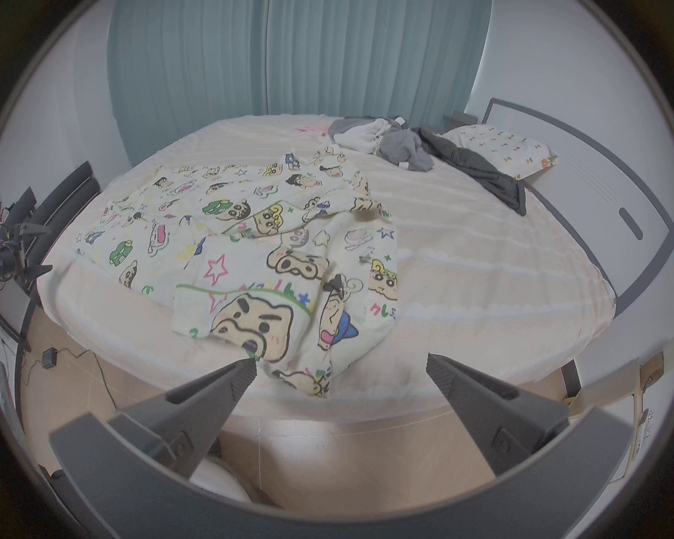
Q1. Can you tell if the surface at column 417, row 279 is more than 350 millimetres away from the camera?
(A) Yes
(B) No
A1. B

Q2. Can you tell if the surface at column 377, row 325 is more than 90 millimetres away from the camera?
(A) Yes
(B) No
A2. A

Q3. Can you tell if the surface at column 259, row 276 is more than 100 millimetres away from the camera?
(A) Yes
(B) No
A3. A

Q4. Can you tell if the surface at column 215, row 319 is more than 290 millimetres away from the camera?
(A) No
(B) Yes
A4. A

